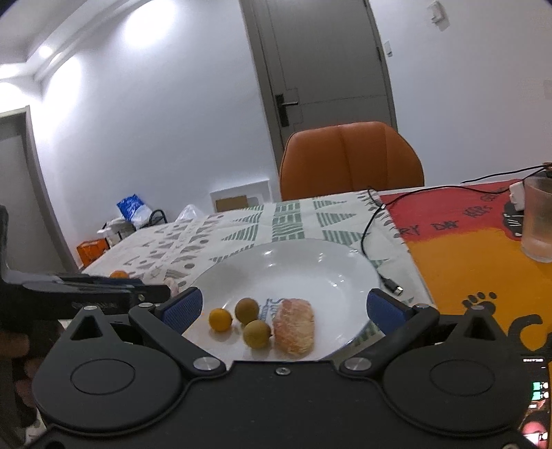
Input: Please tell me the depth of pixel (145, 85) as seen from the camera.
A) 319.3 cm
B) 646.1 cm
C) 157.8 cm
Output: C
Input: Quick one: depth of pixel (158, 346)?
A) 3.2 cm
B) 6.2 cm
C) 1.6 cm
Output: B
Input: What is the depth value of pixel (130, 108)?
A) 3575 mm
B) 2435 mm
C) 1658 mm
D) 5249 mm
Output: C
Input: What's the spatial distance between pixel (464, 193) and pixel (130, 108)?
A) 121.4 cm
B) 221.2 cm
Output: B
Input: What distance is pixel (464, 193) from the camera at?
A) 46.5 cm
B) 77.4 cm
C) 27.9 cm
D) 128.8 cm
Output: A
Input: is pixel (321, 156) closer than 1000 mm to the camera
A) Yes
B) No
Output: A
